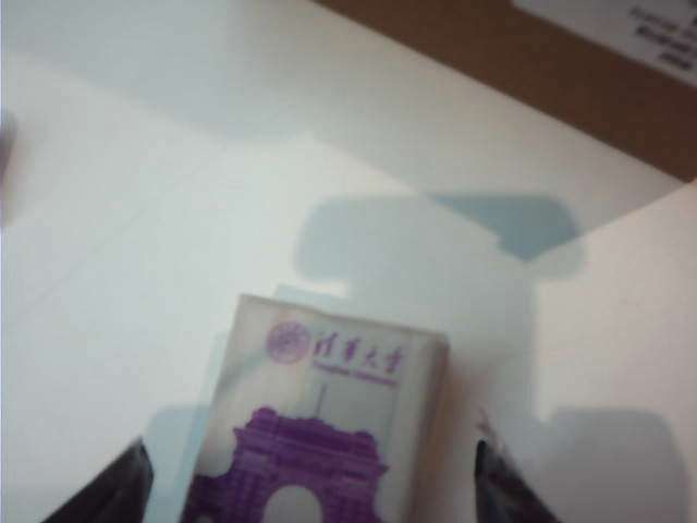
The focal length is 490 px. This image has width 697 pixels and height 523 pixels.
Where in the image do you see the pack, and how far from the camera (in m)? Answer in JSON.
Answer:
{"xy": [327, 426], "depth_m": 0.109}

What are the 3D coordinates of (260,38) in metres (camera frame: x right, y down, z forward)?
(-0.034, -0.078, 0.173)

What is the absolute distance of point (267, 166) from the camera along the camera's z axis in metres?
0.16

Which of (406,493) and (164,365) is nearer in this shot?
(406,493)

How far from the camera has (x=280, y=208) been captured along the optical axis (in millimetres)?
157

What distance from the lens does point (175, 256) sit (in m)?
0.15

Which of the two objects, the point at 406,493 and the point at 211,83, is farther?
the point at 211,83

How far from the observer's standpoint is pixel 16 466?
0.14 m

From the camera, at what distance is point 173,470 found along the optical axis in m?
0.14

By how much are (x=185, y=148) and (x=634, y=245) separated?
143 millimetres

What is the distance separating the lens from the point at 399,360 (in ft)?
0.37

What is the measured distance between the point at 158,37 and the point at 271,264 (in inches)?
3.74

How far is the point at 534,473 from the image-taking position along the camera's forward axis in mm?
133

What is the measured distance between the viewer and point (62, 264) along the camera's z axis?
0.16 m

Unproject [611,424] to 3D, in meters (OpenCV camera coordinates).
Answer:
(0.068, 0.044, 0.134)

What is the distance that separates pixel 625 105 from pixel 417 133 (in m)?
0.06

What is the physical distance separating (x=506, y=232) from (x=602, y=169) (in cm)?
3.6

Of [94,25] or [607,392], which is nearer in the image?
[607,392]
